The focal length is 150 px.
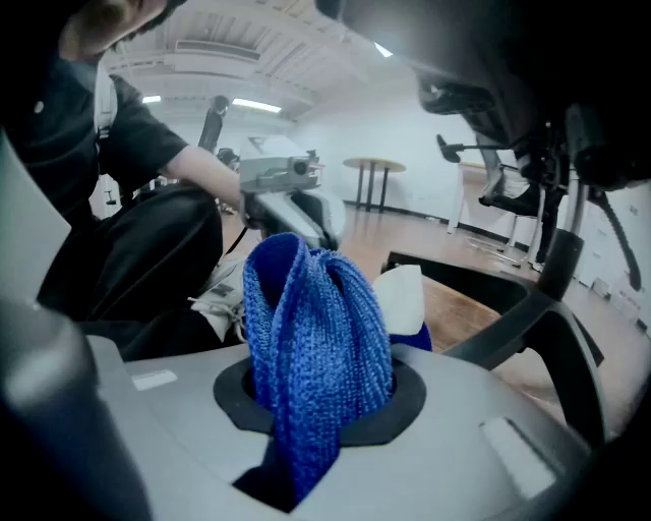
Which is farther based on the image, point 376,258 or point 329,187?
point 329,187

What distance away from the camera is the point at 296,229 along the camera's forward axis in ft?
0.383

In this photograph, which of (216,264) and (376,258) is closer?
(216,264)

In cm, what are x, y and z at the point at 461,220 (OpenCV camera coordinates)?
(207.8, -54.3, 182.4)

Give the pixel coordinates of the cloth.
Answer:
(316, 337)

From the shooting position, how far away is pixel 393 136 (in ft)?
6.910

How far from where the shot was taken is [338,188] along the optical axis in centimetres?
296.4

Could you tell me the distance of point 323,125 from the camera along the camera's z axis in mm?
2848

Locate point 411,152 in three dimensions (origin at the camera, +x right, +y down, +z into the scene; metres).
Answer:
(1.430, -1.692, 2.010)

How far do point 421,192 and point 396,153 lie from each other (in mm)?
804

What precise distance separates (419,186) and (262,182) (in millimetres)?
2723

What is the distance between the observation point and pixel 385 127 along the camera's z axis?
2136 millimetres

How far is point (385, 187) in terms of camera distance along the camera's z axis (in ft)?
7.742

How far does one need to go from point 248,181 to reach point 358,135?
129.68 inches

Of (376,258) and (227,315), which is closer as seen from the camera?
(227,315)

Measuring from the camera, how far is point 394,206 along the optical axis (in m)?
2.426

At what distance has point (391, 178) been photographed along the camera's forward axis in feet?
7.664

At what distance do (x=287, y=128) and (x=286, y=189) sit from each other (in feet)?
16.331
